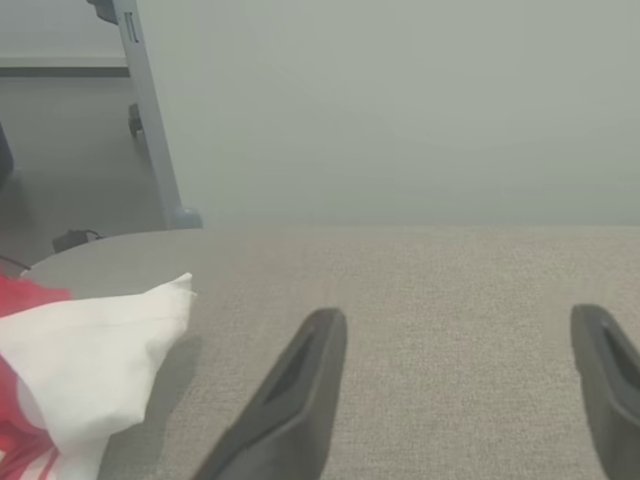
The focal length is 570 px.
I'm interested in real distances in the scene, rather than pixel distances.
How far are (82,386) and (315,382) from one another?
210 millimetres

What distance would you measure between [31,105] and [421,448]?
279.7cm

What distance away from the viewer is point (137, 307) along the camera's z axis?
0.317 m

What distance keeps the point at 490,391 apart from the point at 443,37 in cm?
54.4

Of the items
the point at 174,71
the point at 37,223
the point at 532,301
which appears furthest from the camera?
the point at 37,223

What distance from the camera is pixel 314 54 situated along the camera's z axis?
768mm

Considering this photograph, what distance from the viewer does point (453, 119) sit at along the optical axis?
76.9cm

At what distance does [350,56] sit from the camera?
75.9 centimetres

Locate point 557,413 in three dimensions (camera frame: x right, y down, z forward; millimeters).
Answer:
(124, 93, 280)

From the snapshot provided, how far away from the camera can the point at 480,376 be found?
313mm

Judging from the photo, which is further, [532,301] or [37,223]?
[37,223]

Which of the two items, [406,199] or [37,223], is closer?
[406,199]

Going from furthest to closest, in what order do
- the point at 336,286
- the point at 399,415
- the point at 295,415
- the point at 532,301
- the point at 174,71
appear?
1. the point at 174,71
2. the point at 336,286
3. the point at 532,301
4. the point at 399,415
5. the point at 295,415

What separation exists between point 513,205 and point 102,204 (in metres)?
1.230

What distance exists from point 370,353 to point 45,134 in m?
2.237

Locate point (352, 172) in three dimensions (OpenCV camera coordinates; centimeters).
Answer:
(4.8, -9.4, 83.6)

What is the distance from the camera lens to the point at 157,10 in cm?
78.7

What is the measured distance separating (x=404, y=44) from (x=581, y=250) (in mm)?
408

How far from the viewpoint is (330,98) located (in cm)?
79.2

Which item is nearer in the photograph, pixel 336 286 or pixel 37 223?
pixel 336 286

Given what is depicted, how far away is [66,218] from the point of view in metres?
1.640

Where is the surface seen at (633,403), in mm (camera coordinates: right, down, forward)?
(43, 23, 70)

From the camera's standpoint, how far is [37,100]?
2791 mm
